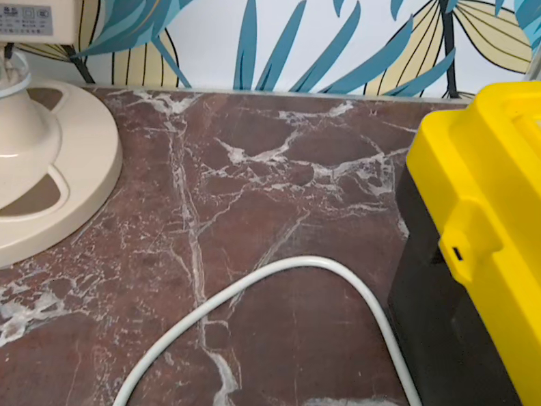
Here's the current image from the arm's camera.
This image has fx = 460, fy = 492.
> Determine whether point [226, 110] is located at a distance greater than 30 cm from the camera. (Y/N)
Y
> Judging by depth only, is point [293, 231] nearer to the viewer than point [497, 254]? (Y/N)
N
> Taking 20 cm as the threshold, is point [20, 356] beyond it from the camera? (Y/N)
Y
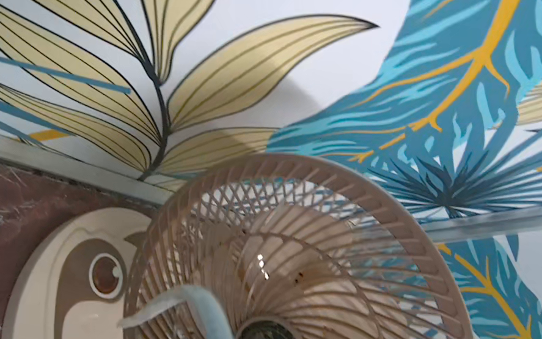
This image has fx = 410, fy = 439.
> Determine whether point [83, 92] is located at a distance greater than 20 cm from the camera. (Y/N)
Y
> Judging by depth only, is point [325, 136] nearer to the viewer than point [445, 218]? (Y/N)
Y
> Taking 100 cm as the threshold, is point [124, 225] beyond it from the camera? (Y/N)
N
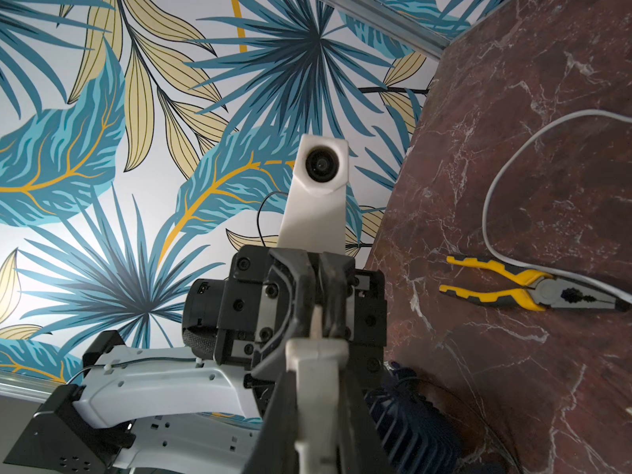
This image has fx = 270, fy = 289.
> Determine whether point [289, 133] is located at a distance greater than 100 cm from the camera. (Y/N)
N
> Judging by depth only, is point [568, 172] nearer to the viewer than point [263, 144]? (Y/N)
Y
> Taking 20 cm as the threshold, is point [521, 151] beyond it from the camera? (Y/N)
Y
